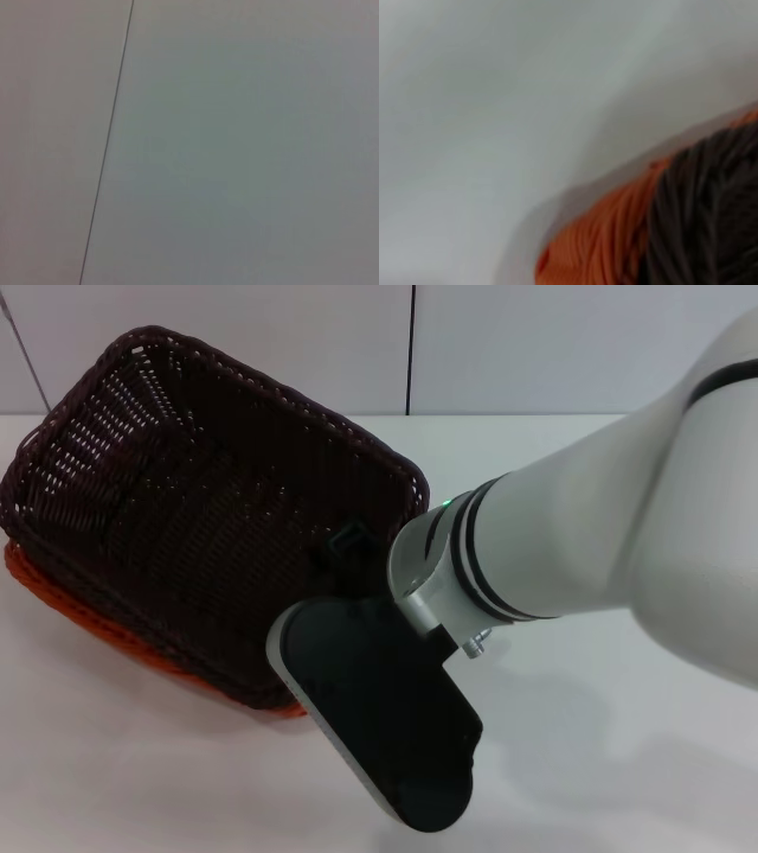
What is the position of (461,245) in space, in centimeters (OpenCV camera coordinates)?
(-4.1, 3.9, 26.5)

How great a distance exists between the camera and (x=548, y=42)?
0.922 feet

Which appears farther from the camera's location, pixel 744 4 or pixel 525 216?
pixel 744 4

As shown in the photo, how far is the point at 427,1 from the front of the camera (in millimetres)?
252

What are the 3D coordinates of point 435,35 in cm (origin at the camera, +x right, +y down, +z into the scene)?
(-4.8, -3.9, 25.5)

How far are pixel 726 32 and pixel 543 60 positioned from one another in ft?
0.34

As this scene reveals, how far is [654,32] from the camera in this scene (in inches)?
12.25

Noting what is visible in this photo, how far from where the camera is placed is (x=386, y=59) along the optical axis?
0.25m

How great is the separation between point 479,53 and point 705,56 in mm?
118

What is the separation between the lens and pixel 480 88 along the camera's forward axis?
0.27 metres

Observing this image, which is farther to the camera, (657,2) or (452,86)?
(657,2)

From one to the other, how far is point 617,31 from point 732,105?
0.08 meters

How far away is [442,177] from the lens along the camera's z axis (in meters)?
0.26

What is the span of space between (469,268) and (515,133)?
55 millimetres

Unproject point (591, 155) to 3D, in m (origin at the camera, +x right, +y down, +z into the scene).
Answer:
(0.010, 0.006, 0.296)

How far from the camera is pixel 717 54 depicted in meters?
0.33

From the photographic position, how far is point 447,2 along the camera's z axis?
0.26 m

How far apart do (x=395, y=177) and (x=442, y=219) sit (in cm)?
2.4

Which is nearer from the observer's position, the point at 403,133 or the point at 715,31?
the point at 403,133

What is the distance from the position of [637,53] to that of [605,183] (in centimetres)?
5.9

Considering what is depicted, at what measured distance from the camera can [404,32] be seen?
248 mm
